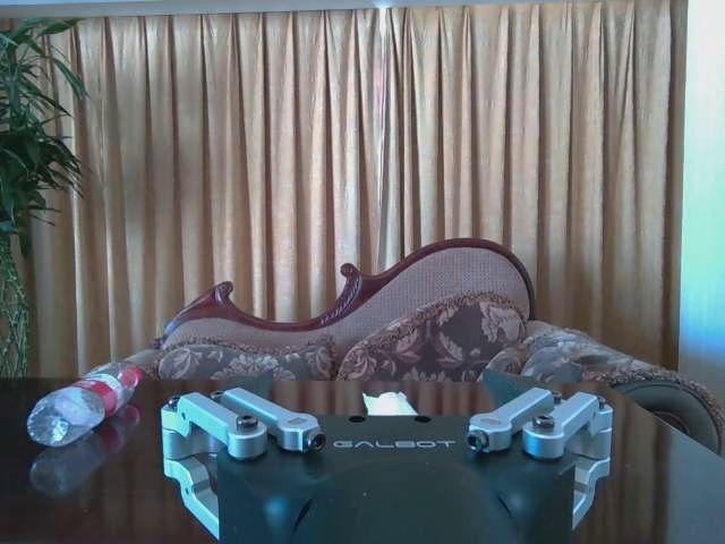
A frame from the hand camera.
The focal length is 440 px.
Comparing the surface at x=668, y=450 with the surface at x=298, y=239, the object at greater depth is the surface at x=298, y=239.
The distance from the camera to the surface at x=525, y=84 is 2.4 meters.
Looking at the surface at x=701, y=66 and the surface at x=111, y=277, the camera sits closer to the surface at x=701, y=66.
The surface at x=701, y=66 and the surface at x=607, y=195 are 0.7 meters apart.
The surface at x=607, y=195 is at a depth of 2.5 meters.
